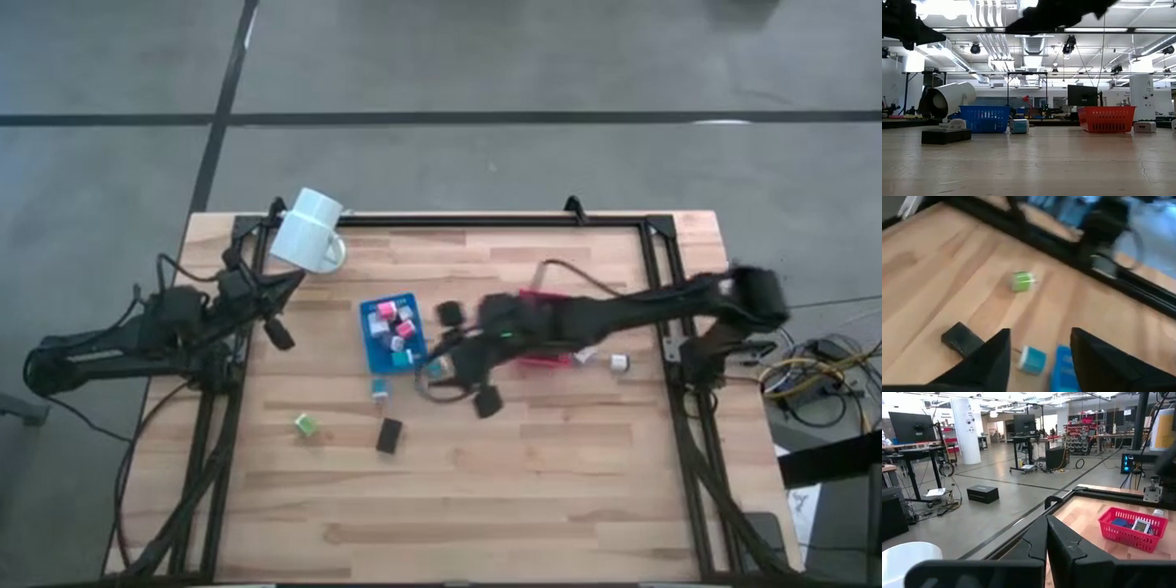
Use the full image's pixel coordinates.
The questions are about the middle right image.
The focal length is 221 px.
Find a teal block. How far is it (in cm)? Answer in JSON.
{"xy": [1030, 359], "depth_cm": 29.6}
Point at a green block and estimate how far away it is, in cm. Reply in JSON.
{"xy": [1024, 281], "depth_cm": 39.5}
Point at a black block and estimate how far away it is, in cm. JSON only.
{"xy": [963, 339], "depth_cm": 29.4}
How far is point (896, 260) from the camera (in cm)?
36.6
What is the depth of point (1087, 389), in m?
0.086
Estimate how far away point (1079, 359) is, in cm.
9.3
